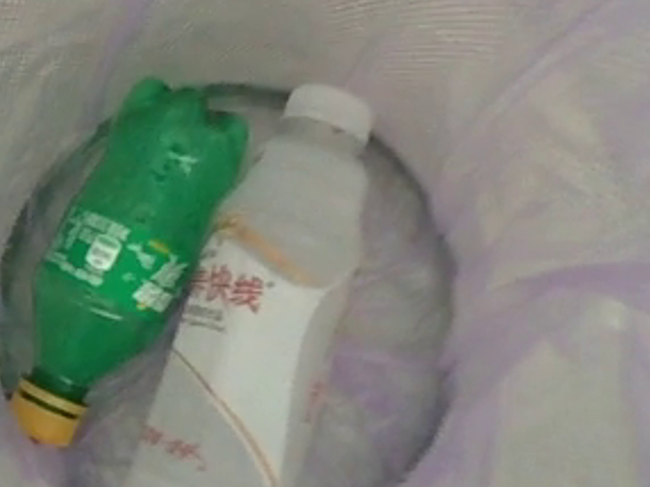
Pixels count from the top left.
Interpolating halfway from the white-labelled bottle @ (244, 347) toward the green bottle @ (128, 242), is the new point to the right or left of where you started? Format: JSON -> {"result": "left"}
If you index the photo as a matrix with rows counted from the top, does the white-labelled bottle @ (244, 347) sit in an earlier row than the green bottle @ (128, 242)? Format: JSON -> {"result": "no"}
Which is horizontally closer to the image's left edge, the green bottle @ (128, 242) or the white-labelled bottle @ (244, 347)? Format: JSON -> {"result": "the green bottle"}
